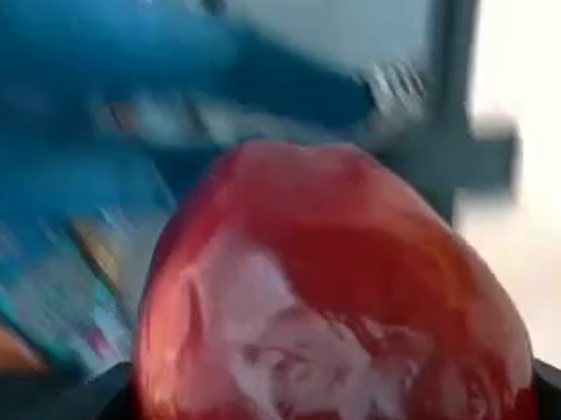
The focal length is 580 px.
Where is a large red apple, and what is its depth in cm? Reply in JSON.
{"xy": [334, 352], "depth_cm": 7.7}
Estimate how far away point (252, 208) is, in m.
0.089
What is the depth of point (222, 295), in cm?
8.2
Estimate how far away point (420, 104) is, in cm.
22.4
